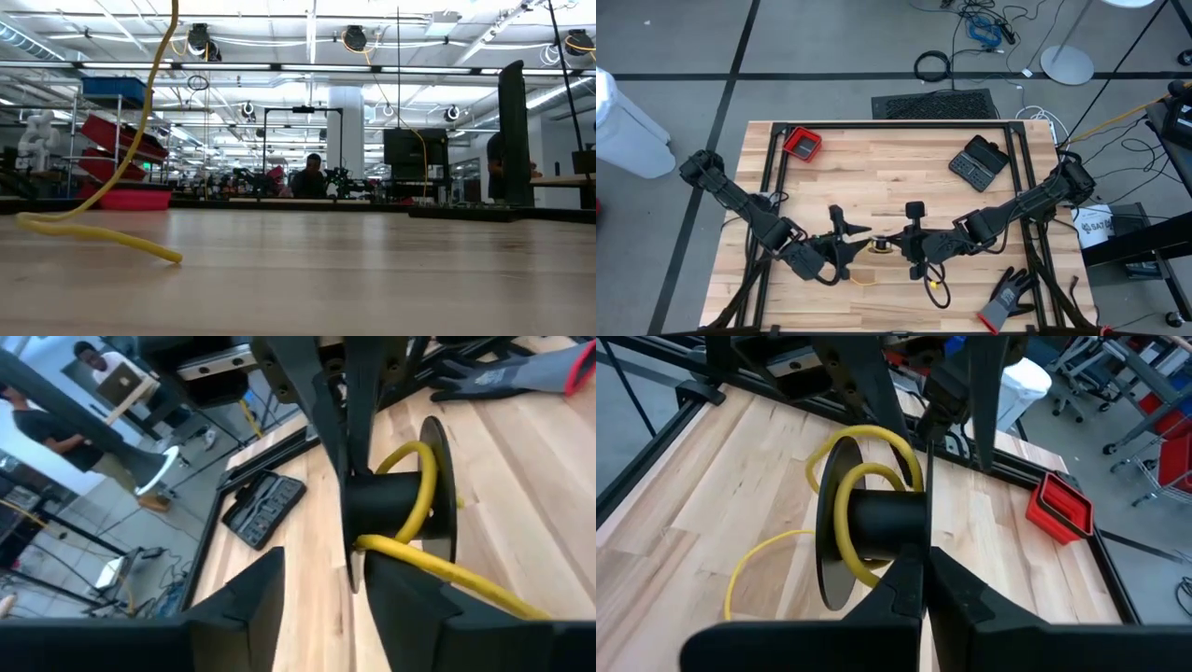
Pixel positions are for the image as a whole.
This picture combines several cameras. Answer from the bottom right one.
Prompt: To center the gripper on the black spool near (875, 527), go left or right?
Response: Left.

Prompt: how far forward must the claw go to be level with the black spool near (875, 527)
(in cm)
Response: Approximately 1.1 centimeters.

